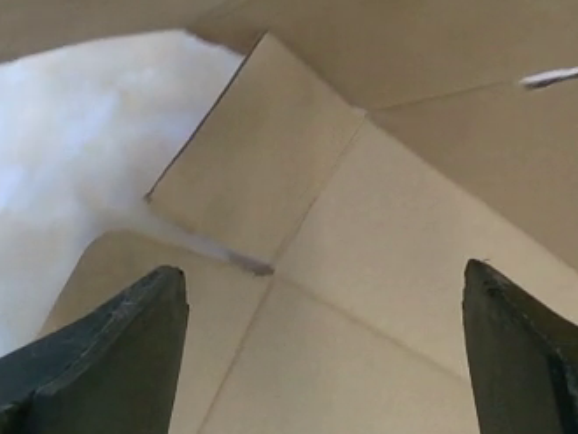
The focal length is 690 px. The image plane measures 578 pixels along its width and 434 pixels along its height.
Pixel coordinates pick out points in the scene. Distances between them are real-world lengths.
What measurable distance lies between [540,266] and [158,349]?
19.2cm

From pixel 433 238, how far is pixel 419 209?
0.52 inches

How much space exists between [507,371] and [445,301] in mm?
154

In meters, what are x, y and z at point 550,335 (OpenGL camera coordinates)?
(0.038, -0.017, -0.099)

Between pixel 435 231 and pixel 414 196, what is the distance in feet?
0.05

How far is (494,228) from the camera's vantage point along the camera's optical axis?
0.877 ft

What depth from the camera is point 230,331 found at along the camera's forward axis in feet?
0.75

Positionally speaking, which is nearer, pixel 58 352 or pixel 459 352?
pixel 58 352

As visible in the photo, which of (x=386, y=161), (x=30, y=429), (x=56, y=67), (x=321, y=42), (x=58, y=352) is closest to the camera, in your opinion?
(x=30, y=429)

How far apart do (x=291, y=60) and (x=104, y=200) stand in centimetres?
7.3

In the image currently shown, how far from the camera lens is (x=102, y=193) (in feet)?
0.71

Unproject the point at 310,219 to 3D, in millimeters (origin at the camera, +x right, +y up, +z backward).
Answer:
(8, -1, -241)

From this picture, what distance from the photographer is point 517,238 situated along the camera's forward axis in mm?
270

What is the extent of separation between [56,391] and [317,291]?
165 mm

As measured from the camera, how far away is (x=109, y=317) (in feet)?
0.36

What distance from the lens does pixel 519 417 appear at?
0.10m

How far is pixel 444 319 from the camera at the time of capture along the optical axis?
0.26 meters

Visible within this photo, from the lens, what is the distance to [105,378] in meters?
0.10

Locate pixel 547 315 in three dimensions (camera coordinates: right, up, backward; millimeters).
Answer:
(42, -16, -111)

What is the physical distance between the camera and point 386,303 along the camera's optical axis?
25.4cm

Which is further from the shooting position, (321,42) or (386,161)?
(386,161)

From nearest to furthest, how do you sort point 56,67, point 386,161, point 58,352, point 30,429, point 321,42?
point 30,429, point 58,352, point 321,42, point 56,67, point 386,161
